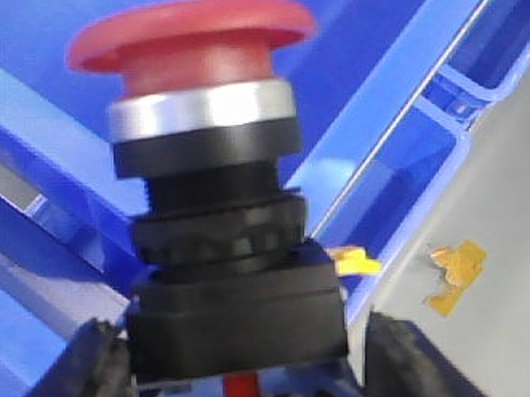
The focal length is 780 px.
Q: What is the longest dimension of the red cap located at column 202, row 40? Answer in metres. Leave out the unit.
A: 0.036
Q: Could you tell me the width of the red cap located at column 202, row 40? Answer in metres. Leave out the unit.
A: 0.011
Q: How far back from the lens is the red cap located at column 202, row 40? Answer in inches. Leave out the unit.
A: 4.1
